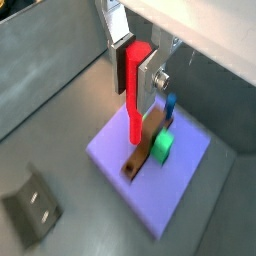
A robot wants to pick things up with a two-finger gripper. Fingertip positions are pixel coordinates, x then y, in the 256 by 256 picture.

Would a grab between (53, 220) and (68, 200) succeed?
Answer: No

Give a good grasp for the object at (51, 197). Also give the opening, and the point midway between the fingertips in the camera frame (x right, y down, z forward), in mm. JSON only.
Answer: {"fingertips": [[41, 196], [53, 183]], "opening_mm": 33, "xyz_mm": [-195, 116, 388]}

